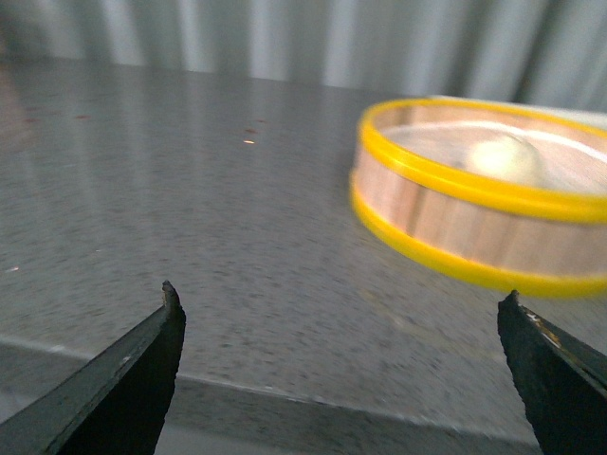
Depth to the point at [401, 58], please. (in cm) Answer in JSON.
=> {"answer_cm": 71.4}
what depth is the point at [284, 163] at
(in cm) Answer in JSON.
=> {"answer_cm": 38.1}
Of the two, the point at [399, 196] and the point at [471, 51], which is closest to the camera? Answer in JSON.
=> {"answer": "point at [399, 196]"}
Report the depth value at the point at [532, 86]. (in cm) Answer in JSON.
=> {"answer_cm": 70.3}
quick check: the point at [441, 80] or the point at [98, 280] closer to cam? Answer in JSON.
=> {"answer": "point at [98, 280]"}
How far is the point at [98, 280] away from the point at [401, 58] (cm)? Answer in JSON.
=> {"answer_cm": 68.8}
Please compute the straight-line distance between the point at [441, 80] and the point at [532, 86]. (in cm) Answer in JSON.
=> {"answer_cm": 16.8}
